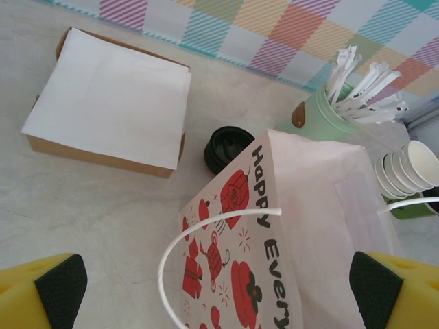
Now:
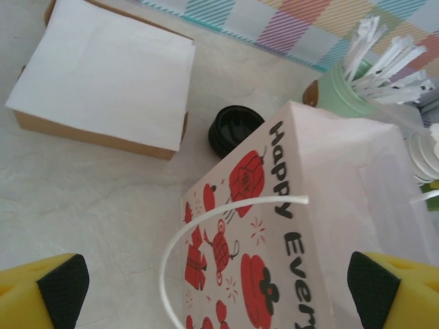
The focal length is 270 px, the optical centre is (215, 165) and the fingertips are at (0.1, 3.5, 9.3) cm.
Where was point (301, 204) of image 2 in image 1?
[276, 215]
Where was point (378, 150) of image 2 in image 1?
[350, 168]
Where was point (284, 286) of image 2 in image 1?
[265, 287]
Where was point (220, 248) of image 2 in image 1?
[214, 257]
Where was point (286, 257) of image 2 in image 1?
[266, 261]
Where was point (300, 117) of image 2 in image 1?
[277, 142]
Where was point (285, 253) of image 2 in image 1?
[265, 258]
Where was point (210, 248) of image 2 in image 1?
[205, 258]
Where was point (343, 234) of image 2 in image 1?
[324, 241]
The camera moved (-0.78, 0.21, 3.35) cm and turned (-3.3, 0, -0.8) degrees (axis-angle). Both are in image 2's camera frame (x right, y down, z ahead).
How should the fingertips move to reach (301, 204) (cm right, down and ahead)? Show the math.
Match in image 1: (276, 215)
Lens distortion: small
With the camera's turn undone = (276, 215) rotated by (3.3, 0, 0.8) degrees = (275, 200)
Shift in x = 275 - 301 = -26 px
Pixels from centre = 275 - 215 = 60 px
Depth = (focal length * move right - pixels from centre * move ahead) / shift = (270 * (-0.78) - 60 * 3.35) / (-26) = (-210.6 - 201) / (-26) = -411.6 / (-26) = 15.8 cm
Right of the camera = (x - centre x) * depth / focal length = (301 - 215) * 15.8 / 270 = 5.0 cm
Down from the camera = (y - centre y) * depth / focal length = (204 - 165) * 15.8 / 270 = 2.3 cm
Offset = (right, down, depth) - fingertips = (5.0, 2.3, 15.8) - (0.1, 3.5, 9.3) = (4.9, -1.2, 6.5) cm
Is that point where the fingertips would close? no
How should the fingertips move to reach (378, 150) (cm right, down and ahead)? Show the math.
Match in image 1: (350, 168)
Lens distortion: small
With the camera's turn undone = (350, 168) rotated by (3.3, 0, 0.8) degrees = (350, 154)
Shift in x = 350 - 378 = -28 px
Pixels from centre = 350 - 215 = 135 px
Depth = (focal length * move right - pixels from centre * move ahead) / shift = (270 * (-0.78) - 135 * 3.35) / (-28) = (-210.6 - 452.25) / (-28) = -662.85 / (-28) = 23.7 cm
Right of the camera = (x - centre x) * depth / focal length = (378 - 215) * 23.7 / 270 = 14.3 cm
Down from the camera = (y - centre y) * depth / focal length = (150 - 165) * 23.7 / 270 = -1.3 cm
Offset = (right, down, depth) - fingertips = (14.3, -1.3, 23.7) - (0.1, 3.5, 9.3) = (14.2, -4.8, 14.4) cm
Is that point where the fingertips would close? no
